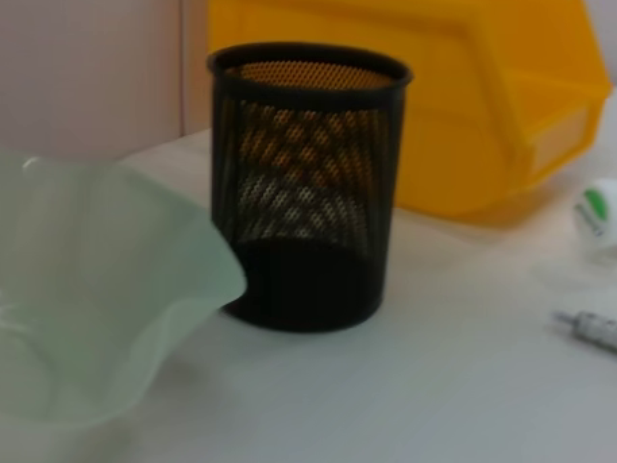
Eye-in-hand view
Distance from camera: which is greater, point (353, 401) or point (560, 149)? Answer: point (560, 149)
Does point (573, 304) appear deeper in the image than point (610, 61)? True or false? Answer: False
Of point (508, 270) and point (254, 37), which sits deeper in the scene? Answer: point (254, 37)
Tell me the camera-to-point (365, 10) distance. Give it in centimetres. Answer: 43.0
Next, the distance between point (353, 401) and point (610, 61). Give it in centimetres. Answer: 61.5
